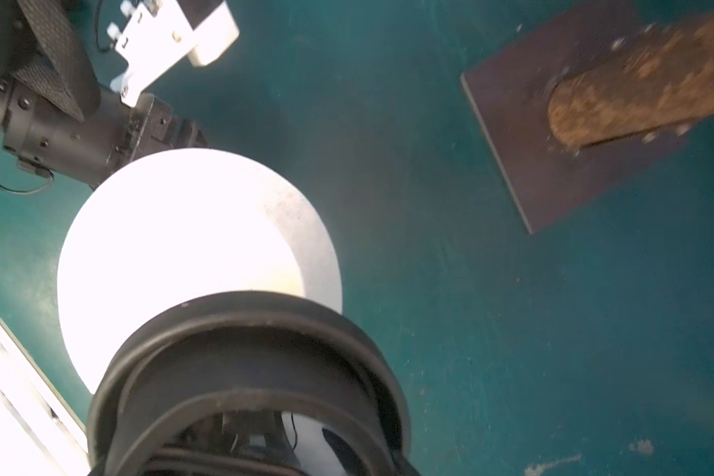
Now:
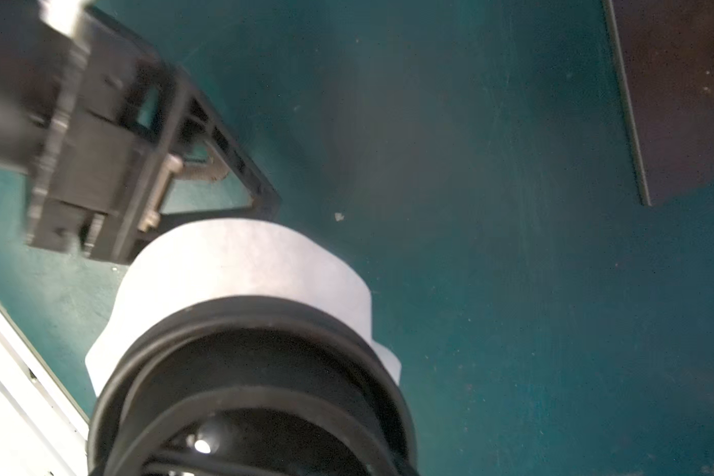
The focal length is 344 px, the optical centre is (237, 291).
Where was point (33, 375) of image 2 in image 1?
[55, 415]
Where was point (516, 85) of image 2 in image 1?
[416, 156]
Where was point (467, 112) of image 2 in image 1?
[383, 177]
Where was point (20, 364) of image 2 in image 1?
[44, 405]
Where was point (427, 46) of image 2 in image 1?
[347, 134]
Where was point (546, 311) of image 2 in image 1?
[472, 322]
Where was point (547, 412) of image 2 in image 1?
[490, 408]
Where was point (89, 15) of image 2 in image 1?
moved
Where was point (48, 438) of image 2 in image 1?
[67, 472]
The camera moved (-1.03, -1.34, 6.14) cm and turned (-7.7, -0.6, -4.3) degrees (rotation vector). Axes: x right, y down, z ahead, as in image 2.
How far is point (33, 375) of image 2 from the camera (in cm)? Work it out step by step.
In image 1: (55, 415)
Lens distortion: small, but non-square pixels can throw off triangulation
Estimated depth: about 28.9 cm
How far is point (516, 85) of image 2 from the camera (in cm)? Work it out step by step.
In image 1: (416, 156)
Lens distortion: small, but non-square pixels can throw off triangulation
Estimated depth: about 21.9 cm
